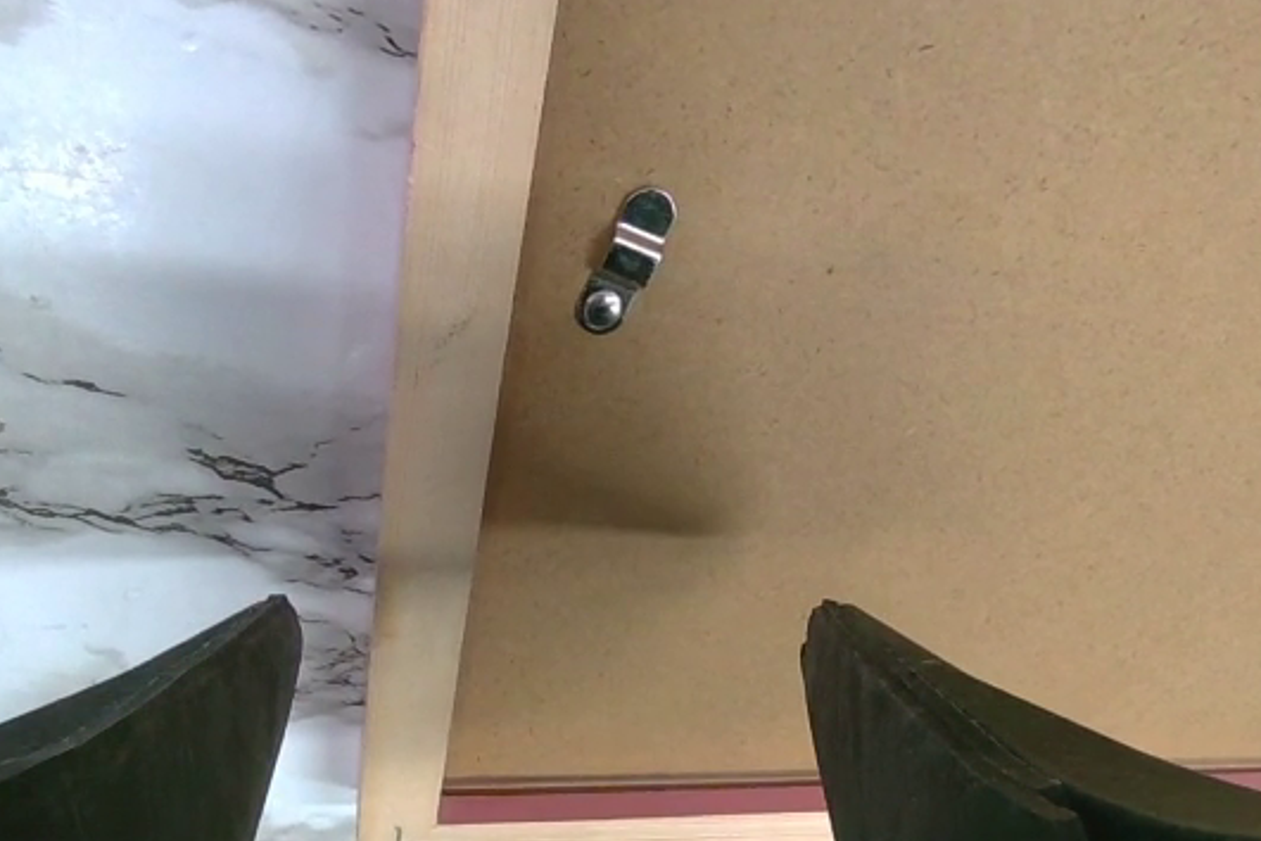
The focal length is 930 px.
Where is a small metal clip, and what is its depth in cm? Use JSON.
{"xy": [649, 212], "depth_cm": 13.7}
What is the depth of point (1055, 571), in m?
0.192
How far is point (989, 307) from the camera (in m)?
0.157
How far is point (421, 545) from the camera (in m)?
0.146
